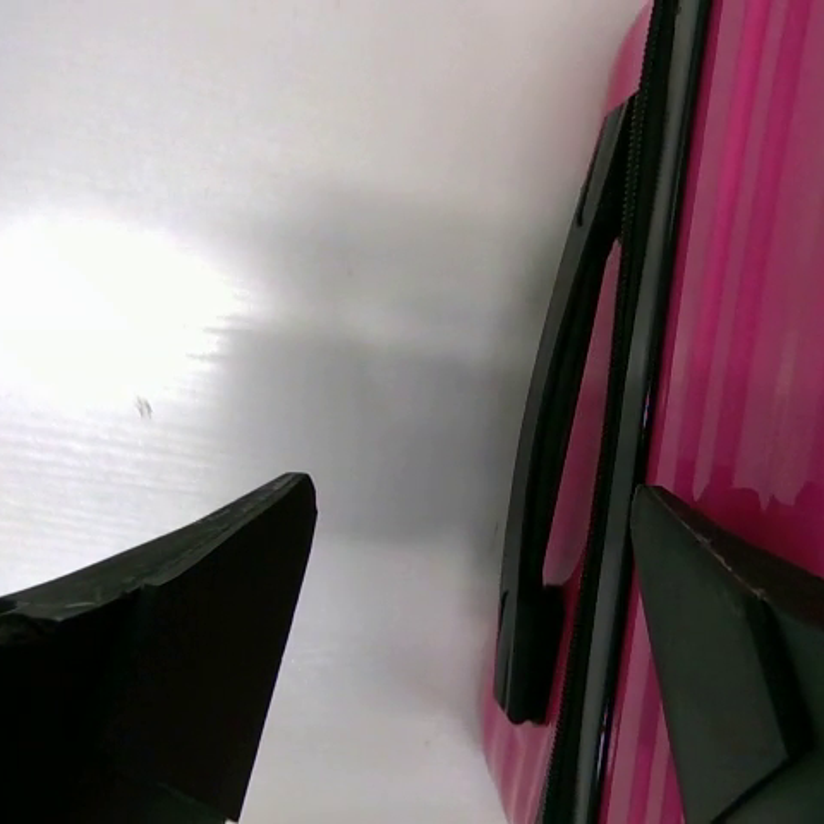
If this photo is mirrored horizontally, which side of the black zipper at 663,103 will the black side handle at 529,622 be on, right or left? Right.
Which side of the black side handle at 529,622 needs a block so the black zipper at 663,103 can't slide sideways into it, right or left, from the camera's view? Right.
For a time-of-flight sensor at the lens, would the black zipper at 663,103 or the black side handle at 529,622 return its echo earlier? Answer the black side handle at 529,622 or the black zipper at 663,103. The black zipper.
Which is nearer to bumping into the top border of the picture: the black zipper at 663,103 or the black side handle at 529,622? The black zipper.
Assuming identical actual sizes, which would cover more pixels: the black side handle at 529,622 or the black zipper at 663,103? The black zipper.
